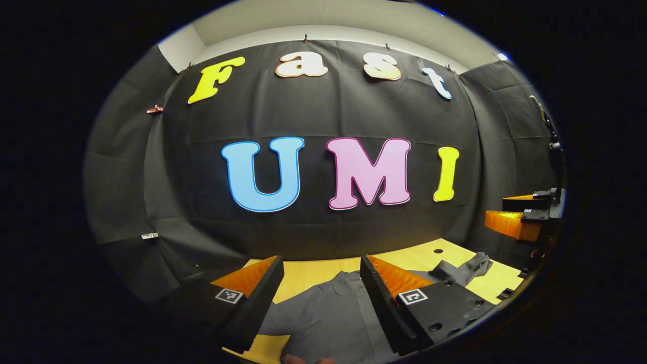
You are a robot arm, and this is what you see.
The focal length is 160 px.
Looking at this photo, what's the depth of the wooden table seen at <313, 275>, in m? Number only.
0.595
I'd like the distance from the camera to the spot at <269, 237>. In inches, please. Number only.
26.3
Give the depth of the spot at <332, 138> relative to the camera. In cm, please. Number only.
59.4
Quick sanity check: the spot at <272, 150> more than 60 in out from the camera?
nope
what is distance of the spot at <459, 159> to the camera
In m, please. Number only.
0.610
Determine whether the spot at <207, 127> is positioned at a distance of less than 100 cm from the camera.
yep
